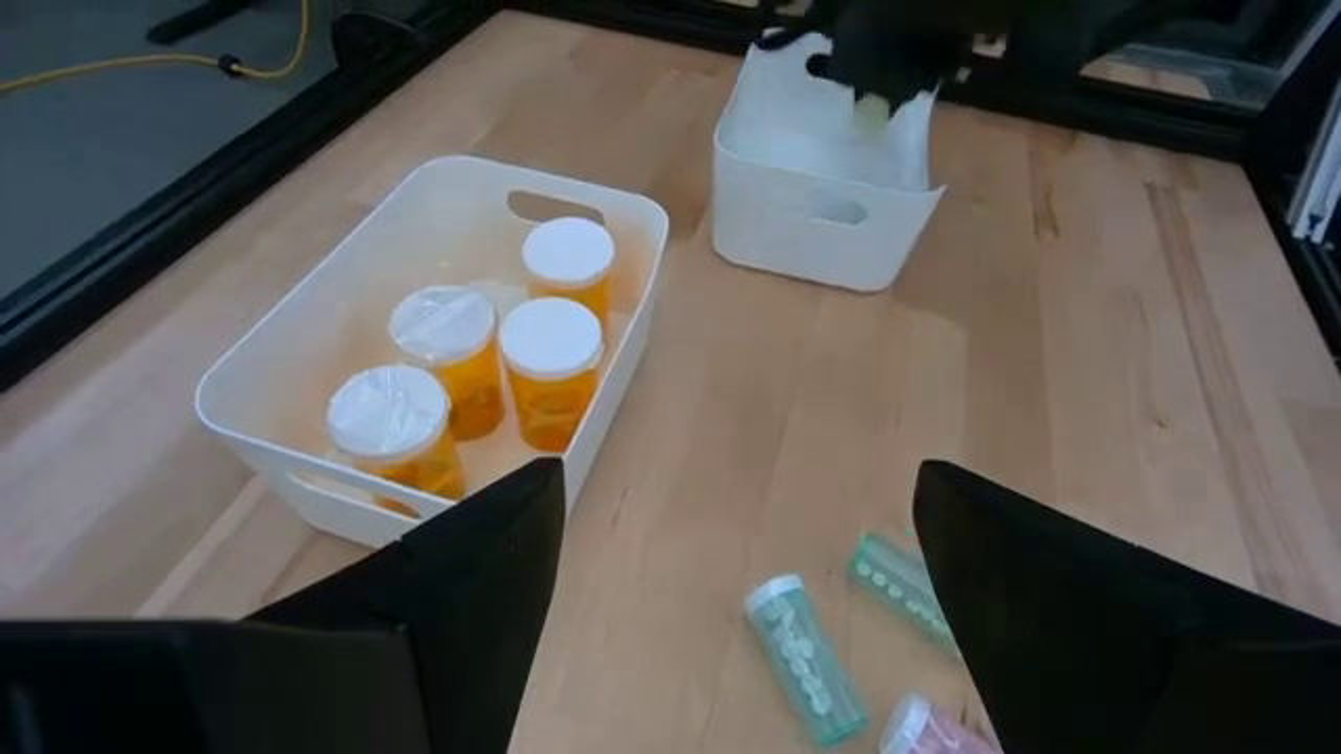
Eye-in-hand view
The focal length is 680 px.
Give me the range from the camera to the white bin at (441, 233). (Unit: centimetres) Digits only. 37.5
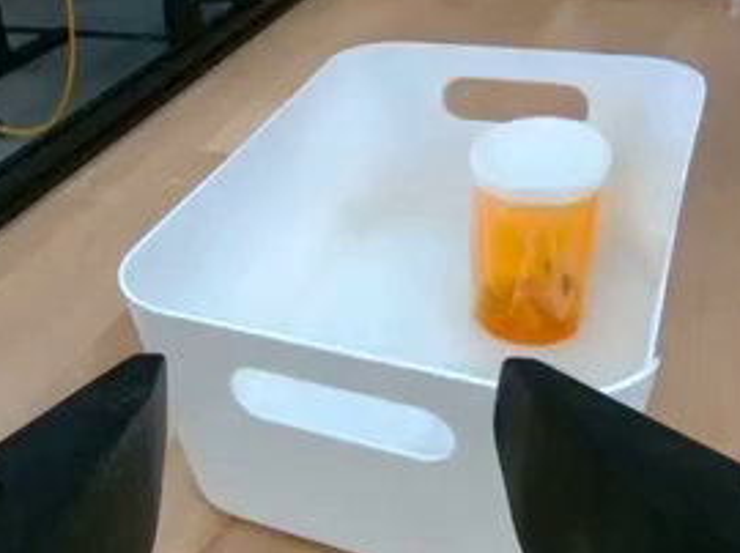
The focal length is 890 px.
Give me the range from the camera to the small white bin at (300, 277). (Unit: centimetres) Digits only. 35.1
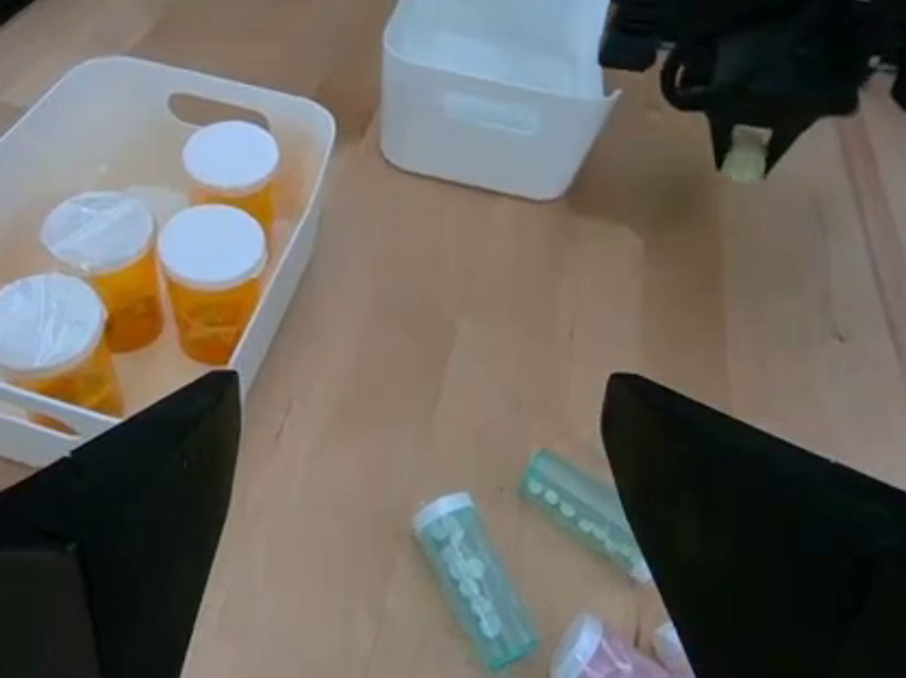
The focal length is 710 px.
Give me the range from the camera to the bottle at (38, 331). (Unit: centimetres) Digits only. 25.7
